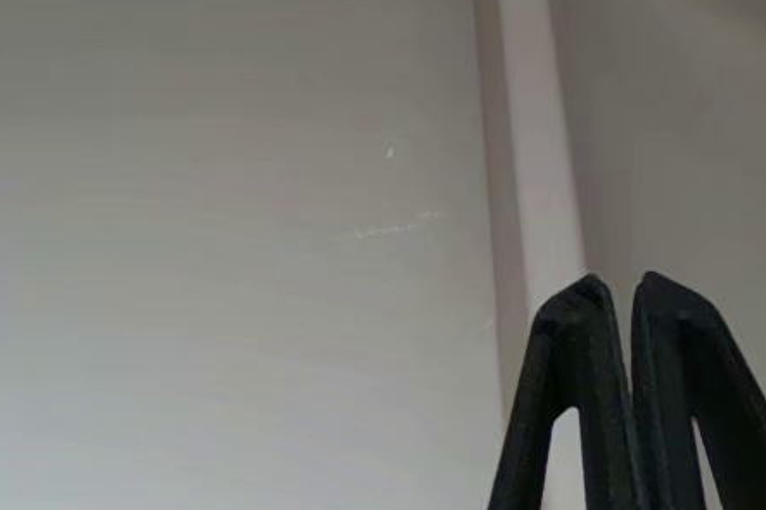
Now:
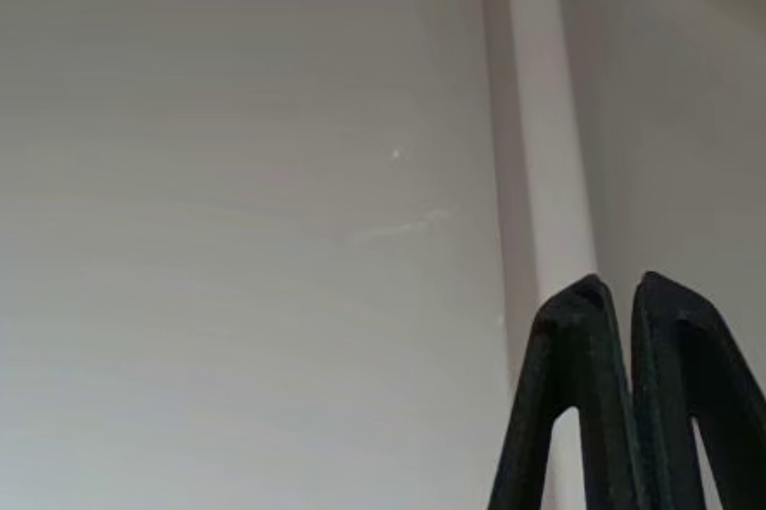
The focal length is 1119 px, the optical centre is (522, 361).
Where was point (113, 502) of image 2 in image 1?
[104, 504]
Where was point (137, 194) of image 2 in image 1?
[128, 196]
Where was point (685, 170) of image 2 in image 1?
[677, 169]
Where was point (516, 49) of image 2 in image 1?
[506, 49]
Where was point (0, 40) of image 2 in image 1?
out of view
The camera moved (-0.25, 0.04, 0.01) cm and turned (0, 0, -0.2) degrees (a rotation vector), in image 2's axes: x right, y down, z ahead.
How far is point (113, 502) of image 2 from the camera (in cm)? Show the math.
Match in image 1: (104, 504)
Lens distortion: small
Without the rotation = (104, 504) rotated by (0, 0, 0.2) degrees = (104, 503)
Parallax in x = 104 - 113 = -9 px, too small to triangulate
Estimated depth ≈ 29.6 cm
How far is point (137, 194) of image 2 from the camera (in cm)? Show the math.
Match in image 1: (128, 196)
Lens distortion: small
Without the rotation = (128, 196) rotated by (0, 0, 0.2) degrees = (129, 195)
Parallax in x = 129 - 137 = -8 px, too small to triangulate
Estimated depth ≈ 36.0 cm
